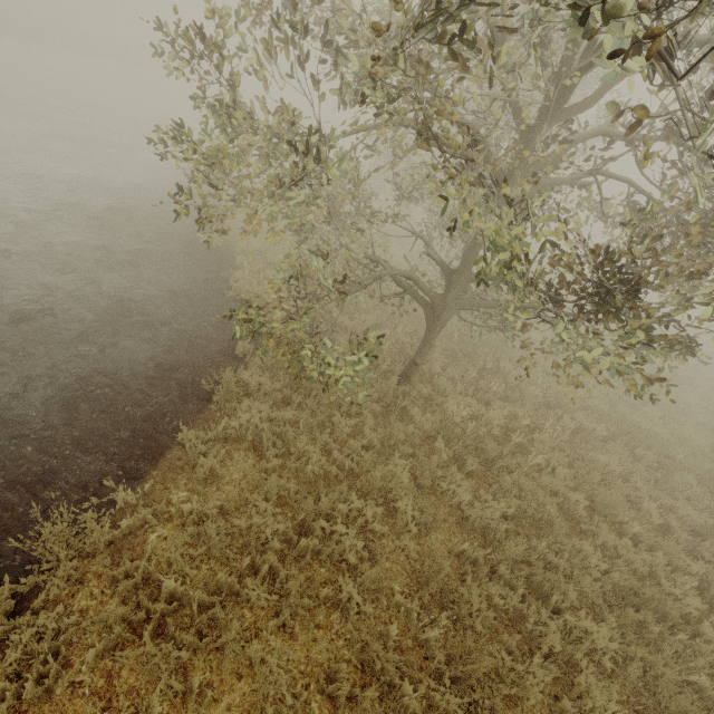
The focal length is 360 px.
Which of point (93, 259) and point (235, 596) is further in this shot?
point (93, 259)

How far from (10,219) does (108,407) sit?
21.7 ft

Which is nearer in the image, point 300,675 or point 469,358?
point 300,675

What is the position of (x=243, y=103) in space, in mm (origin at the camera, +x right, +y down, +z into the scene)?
(-1430, -3205, 4508)

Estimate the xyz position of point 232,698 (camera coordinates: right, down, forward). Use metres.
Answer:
(-1.17, 3.21, 3.35)

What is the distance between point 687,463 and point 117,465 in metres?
12.6

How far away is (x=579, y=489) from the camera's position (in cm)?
705

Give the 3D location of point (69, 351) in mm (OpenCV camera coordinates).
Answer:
(-4734, -83, 5883)

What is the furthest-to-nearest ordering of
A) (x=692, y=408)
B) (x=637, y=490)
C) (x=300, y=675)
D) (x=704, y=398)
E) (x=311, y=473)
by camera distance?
(x=704, y=398) → (x=692, y=408) → (x=637, y=490) → (x=311, y=473) → (x=300, y=675)

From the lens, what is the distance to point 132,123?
1877 centimetres

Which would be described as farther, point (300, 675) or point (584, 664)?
point (584, 664)

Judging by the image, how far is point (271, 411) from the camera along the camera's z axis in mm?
5980

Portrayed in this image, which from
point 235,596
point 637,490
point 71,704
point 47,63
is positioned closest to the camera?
point 71,704

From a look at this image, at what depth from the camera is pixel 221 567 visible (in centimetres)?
416

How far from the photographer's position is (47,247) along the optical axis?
7.93 m

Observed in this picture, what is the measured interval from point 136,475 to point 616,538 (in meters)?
7.28

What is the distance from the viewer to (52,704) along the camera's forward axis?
2.97 m

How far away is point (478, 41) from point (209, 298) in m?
7.17

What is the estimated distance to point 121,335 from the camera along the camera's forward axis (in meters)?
6.55

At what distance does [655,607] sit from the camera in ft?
17.9

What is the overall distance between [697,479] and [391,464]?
8604 mm

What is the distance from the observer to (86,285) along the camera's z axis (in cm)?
734
